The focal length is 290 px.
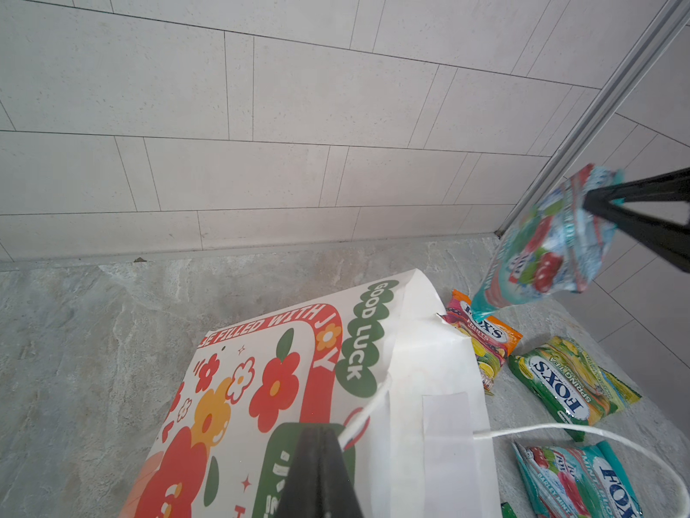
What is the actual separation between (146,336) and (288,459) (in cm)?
39.7

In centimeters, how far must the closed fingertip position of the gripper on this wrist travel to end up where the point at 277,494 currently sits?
3.1

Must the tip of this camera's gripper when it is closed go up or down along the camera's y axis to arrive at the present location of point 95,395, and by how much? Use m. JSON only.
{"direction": "down", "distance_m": 0.106}

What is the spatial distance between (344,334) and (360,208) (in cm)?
51.8

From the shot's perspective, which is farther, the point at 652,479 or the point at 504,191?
the point at 504,191

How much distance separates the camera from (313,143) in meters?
0.507

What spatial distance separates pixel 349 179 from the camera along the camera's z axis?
0.582 metres

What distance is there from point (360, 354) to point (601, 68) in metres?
0.778

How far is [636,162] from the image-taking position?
2.073 feet

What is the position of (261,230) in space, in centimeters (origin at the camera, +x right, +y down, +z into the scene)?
(-17.4, -5.3, 58.5)

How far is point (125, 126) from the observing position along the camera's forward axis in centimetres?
38.8

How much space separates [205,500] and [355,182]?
0.539 meters

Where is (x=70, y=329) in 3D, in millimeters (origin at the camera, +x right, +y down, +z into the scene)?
(-399, 94, 375)

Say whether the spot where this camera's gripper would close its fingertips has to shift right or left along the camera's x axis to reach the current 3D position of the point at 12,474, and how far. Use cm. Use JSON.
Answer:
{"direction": "left", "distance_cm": 34.4}

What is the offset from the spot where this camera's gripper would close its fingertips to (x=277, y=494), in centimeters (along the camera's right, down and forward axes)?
(-1.4, 2.6, 1.1)

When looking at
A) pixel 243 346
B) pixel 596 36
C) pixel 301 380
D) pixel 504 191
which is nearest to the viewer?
pixel 301 380

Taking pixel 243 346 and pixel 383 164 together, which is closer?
pixel 243 346

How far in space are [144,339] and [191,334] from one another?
6.5cm

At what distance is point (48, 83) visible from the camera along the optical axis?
0.331m

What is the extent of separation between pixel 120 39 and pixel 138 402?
0.418 meters

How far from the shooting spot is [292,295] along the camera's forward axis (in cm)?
51.5

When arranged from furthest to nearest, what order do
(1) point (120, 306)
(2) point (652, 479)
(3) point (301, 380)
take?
(2) point (652, 479) > (1) point (120, 306) > (3) point (301, 380)

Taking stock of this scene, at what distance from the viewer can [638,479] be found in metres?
0.449

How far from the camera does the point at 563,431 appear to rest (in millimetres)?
478

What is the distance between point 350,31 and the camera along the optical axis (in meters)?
0.424

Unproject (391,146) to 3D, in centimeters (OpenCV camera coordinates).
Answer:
(8.4, -19.6, 56.8)

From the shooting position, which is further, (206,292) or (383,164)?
(383,164)
